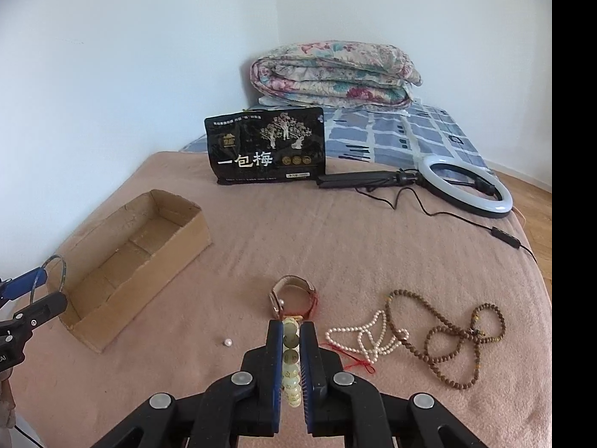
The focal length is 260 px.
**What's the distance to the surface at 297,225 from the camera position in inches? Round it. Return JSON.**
{"result_in": 17}

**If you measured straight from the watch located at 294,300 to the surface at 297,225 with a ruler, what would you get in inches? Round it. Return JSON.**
{"result_in": 6}

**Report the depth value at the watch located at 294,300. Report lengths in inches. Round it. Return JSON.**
{"result_in": 12}

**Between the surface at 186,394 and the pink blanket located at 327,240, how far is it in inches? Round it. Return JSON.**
{"result_in": 11}

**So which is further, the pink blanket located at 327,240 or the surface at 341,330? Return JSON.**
{"result": "pink blanket located at 327,240"}

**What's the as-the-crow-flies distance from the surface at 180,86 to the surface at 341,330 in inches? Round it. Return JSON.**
{"result_in": 34}

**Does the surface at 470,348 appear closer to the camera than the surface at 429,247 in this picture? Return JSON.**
{"result": true}

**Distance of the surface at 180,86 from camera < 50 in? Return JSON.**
{"result": true}

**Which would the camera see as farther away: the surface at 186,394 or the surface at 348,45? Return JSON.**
{"result": "surface at 348,45"}

